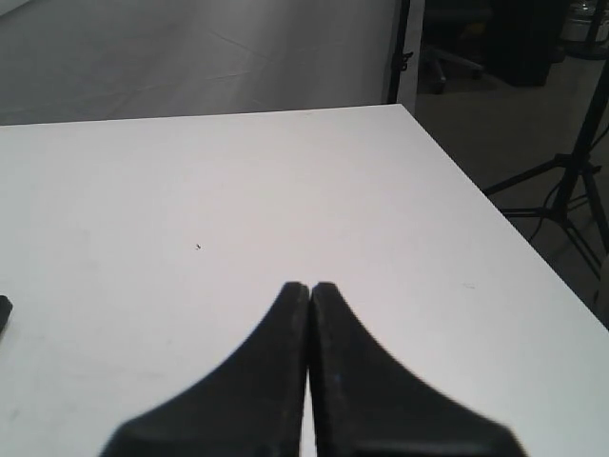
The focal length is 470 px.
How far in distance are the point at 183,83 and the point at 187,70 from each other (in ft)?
0.097

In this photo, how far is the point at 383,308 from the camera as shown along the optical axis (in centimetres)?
36.2

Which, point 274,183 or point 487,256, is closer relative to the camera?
point 487,256

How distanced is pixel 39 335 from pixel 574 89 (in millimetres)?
2931

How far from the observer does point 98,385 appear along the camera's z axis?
30.5 cm

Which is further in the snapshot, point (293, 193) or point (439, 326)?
point (293, 193)

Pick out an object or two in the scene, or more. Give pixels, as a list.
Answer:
- keyboard (5, 315)

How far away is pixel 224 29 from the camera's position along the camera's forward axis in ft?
3.321

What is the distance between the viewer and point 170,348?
32.9 cm

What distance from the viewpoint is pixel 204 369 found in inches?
12.42

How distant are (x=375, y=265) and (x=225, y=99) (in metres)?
0.788

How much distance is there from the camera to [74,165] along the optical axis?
53.4 cm

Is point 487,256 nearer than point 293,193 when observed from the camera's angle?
Yes

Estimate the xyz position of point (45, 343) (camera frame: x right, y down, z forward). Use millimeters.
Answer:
(-181, 93, 332)

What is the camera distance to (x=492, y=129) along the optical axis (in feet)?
7.186

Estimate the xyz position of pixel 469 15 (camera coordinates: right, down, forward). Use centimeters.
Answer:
(85.1, -99.5, 242.6)

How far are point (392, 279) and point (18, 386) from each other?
27.6cm

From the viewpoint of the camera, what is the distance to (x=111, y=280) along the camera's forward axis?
1.260 feet
